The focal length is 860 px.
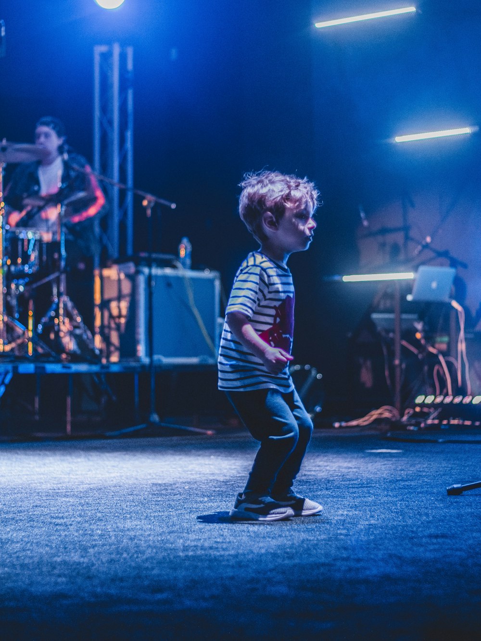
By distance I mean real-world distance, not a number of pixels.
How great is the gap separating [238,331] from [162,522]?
60cm

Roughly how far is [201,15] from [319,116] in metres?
1.60

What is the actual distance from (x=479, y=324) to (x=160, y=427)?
3.18 m

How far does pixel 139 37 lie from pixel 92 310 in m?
2.93

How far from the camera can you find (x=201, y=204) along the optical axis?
8883 millimetres

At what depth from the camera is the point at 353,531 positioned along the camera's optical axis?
2320 mm

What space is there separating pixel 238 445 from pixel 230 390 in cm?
278

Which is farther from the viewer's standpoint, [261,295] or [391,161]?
[391,161]

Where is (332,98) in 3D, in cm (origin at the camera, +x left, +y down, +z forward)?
(-90, -217, 844)

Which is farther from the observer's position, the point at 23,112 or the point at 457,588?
the point at 23,112

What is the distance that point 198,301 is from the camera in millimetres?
7711

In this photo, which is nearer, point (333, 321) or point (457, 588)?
point (457, 588)

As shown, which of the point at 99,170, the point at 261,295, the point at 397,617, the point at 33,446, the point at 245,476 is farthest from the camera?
the point at 99,170

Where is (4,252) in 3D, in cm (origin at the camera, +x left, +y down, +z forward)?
(178, -51, 650)

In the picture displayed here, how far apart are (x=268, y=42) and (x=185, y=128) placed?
1.25 meters

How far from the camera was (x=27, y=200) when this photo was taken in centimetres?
663

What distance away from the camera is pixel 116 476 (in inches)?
147

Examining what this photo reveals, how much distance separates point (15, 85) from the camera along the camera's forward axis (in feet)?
28.9

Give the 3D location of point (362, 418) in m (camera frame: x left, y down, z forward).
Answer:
(-1.04, 0.84, 7.37)

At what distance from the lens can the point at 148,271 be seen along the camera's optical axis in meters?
6.02

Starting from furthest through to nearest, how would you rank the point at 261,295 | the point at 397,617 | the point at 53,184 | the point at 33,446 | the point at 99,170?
1. the point at 99,170
2. the point at 53,184
3. the point at 33,446
4. the point at 261,295
5. the point at 397,617

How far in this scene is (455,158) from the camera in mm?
8391

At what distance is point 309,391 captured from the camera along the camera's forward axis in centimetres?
758
